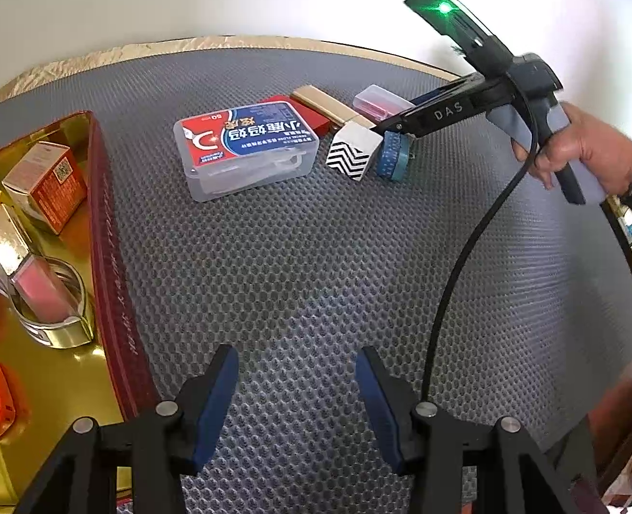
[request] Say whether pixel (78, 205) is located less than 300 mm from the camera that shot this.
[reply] Yes
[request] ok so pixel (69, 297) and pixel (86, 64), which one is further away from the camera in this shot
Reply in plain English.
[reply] Between pixel (69, 297) and pixel (86, 64), the one lying at greater depth is pixel (86, 64).
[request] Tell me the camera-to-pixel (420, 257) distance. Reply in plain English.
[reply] The estimated depth of pixel (420, 257) from the camera is 192 mm.
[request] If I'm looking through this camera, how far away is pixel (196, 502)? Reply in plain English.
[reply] The range from the camera to pixel (196, 502) is 99 mm.
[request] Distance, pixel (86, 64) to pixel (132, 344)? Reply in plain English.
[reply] A straight line from pixel (86, 64) to pixel (132, 344) would be 438 mm long.
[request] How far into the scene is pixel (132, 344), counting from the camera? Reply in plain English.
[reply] Pixel (132, 344) has a depth from the camera of 113 mm.
